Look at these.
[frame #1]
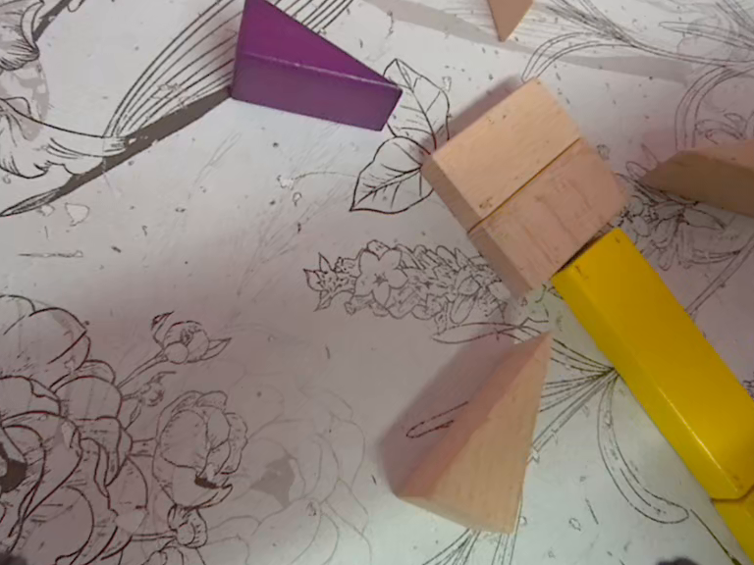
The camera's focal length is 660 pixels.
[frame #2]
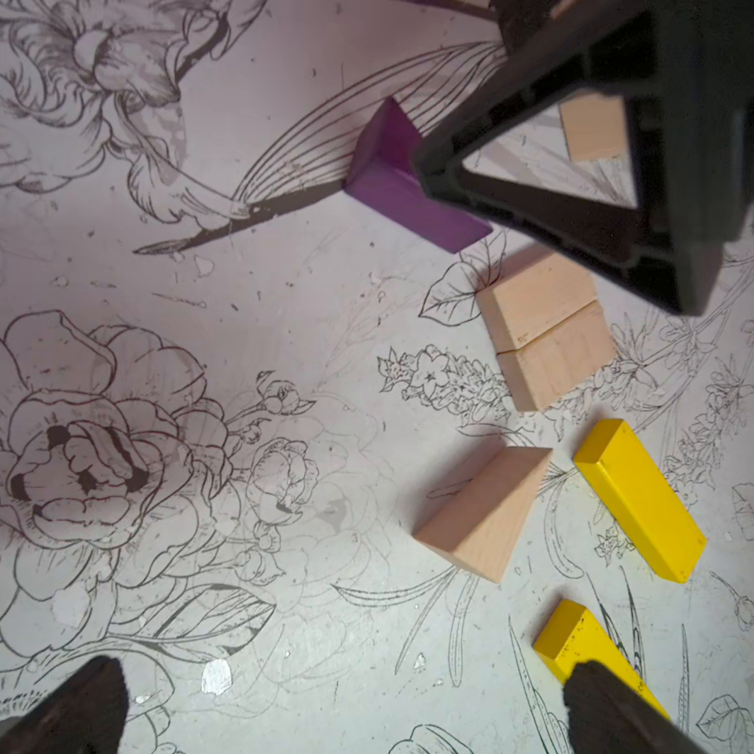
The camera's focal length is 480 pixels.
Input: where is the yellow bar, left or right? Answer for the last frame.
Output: right
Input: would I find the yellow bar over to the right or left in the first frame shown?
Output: right
